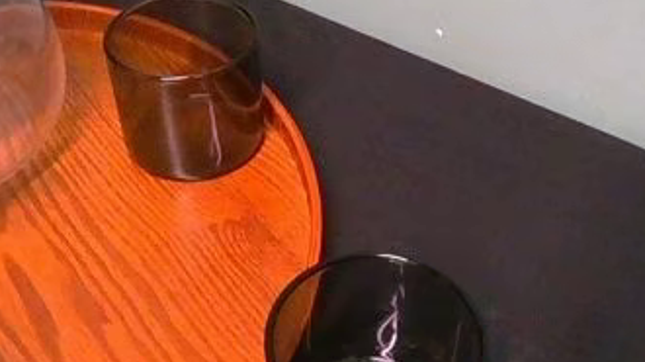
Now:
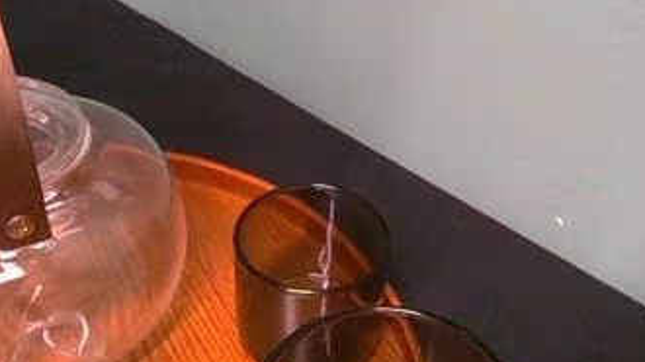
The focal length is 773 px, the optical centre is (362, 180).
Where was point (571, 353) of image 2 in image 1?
[451, 140]
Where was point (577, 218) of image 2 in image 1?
[452, 22]
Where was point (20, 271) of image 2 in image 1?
out of view
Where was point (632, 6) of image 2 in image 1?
out of view
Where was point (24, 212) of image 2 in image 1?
out of view
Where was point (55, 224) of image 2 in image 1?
out of view
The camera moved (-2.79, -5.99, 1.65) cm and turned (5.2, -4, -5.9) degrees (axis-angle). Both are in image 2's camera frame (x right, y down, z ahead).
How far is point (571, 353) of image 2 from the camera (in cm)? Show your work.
Same point in image 1: (451, 140)
Lens distortion: small
Without the rotation = (451, 140) rotated by (-5.2, 4, 5.9) degrees = (506, 222)
Shift in y = 222 − 353 = -131 px
Pixels from centre = 222 − 180 = 42 px
Depth = (focal length × move down − pixels from centre × move ahead) ÷ shift = (773 × (-5.99) − 42 × 1.65) ÷ (-131) = (-4630.27 − 69.3) ÷ (-131) = -4699.57 ÷ (-131) = 35.9 cm
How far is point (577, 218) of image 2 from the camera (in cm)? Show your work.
Same point in image 1: (452, 22)
Lens distortion: small
Without the rotation = (452, 22) rotated by (-5.2, 4, 5.9) degrees = (518, 105)
Shift in y = 105 − 218 = -113 px
Pixels from centre = 105 − 180 = -75 px
Depth = (focal length × move down − pixels from centre × move ahead) ÷ shift = (773 × (-5.99) − (-75) × 1.65) ÷ (-113) = (-4630.27 − (-123.75)) ÷ (-113) = -4506.52 ÷ (-113) = 39.9 cm
